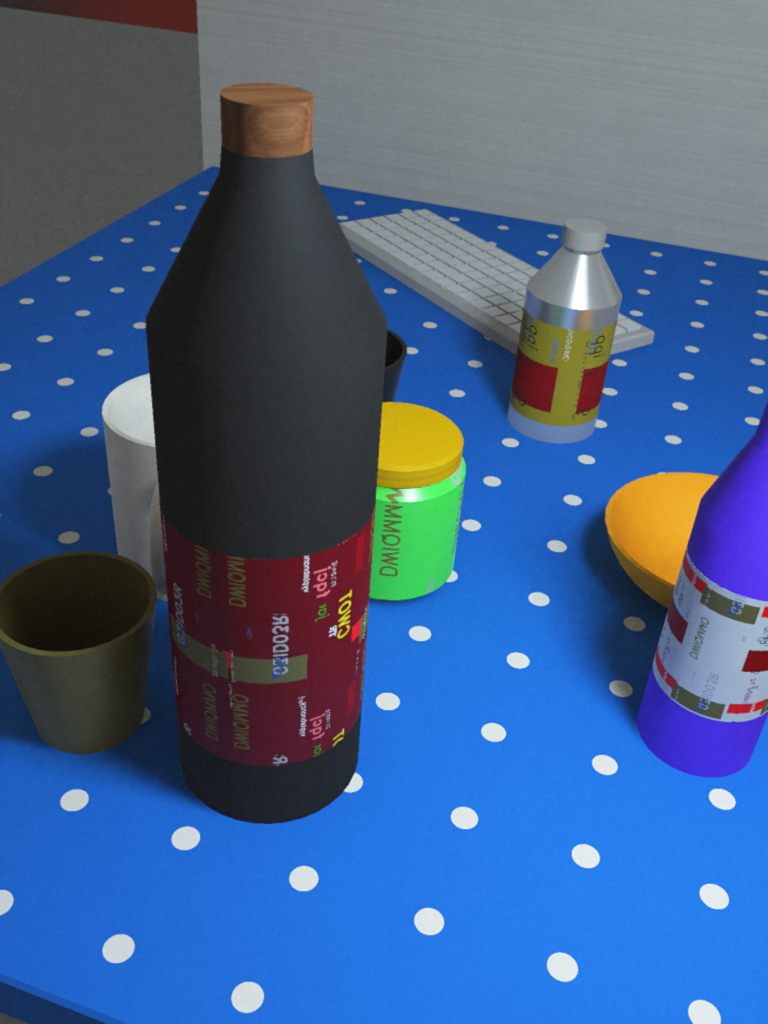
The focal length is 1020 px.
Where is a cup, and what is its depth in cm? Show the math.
Location: (73, 618)
Opposite edges: (78, 551), (78, 753)
Size in pixels = 753 - 551 = 202 px
Real size ~ 9.8 cm
Depth = focal length * real size / size in pixels = 1020 * 9.8 / 202 = 49.5 cm
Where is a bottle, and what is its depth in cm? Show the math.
Location: (267, 471)
Opposite edges: (156, 453), (378, 453)
Size in pixels = 378 - 156 = 222 px
Real size ~ 8.4 cm
Depth = focal length * real size / size in pixels = 1020 * 8.4 / 222 = 38.6 cm
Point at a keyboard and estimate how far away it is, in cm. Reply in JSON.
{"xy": [461, 274], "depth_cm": 98.9}
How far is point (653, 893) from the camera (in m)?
0.452
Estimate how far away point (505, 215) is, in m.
1.189
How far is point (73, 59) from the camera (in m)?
4.501
